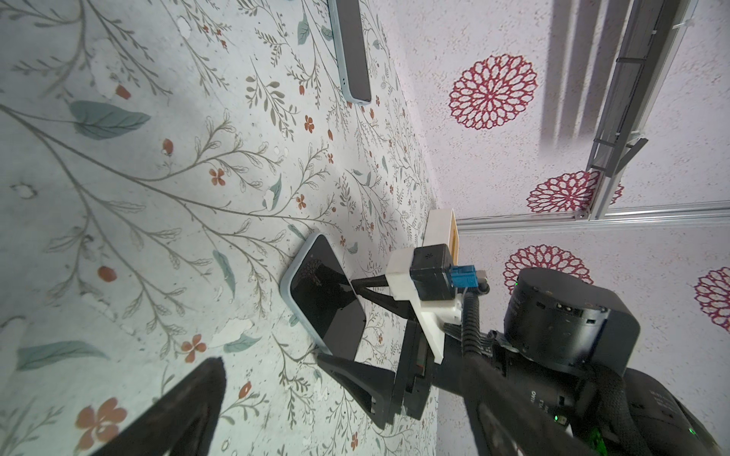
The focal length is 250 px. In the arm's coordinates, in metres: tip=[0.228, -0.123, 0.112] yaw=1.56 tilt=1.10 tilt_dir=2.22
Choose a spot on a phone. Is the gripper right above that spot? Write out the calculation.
Phone: pixel (318, 293)
Spot straight below the gripper: (182, 329)
Gap right in the picture ≈ 0.119 m
Gap up in the picture ≈ 0.007 m
Picture right, in the arm's axes = (cos(yaw), sin(yaw)) = (cos(1.56), sin(1.56)) = (0.011, 1.000)
Picture up, in the arm's axes = (-sin(yaw), cos(yaw)) = (-1.000, 0.011)
Move = gap right × picture right + gap up × picture up = 0.119 × (0.011, 1.000) + 0.007 × (-1.000, 0.011) = (-0.006, 0.119) m
New position = tip + move = (0.228, -0.123) + (-0.006, 0.119) = (0.222, -0.004) m
Distance to move = √((-0.006)² + 0.119²) = 0.119 m
Lined up (within 0.02 m)? 0.119 ≥ 0.02, so no
